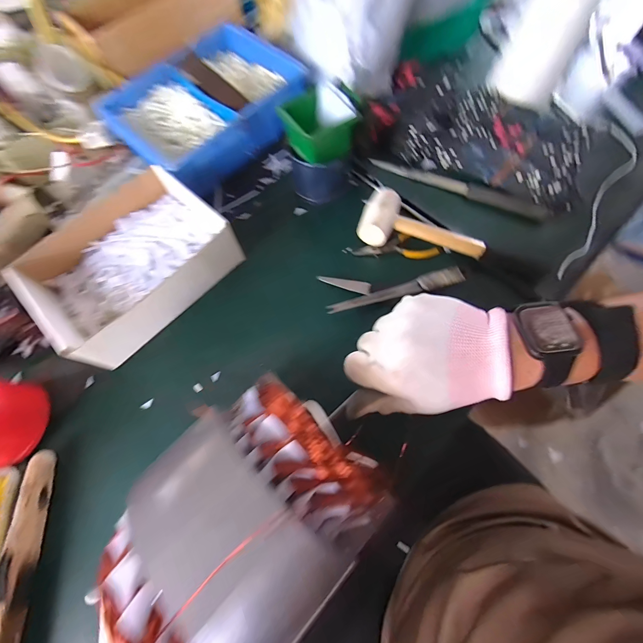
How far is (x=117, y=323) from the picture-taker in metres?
0.35

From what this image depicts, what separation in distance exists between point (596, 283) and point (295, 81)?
2.779 ft

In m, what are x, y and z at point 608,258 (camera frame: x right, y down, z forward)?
(0.741, -0.163, 0.765)

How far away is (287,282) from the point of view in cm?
51.0

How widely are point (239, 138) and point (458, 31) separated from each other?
50.6 cm

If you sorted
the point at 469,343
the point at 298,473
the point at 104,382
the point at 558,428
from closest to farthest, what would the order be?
1. the point at 298,473
2. the point at 469,343
3. the point at 104,382
4. the point at 558,428

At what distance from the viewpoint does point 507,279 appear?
41.6cm

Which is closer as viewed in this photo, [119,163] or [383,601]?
[383,601]

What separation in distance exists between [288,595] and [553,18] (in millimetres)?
754

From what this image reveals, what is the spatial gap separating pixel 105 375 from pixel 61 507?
0.16 metres

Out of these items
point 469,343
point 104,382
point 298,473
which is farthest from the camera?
point 104,382

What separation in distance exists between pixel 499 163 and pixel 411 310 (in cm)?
38.8

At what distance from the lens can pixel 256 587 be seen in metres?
0.16

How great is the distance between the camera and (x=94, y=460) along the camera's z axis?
0.38m

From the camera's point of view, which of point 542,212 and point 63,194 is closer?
point 542,212

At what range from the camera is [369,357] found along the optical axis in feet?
0.77

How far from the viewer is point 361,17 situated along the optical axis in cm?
45.7

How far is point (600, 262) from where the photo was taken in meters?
0.76

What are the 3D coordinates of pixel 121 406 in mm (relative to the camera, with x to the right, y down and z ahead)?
(-269, 114, 398)

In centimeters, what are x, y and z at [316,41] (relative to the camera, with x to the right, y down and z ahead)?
(-0.9, -47.0, 49.7)

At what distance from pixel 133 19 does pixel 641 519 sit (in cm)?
183.6

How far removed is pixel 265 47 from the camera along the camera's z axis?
52.8 centimetres
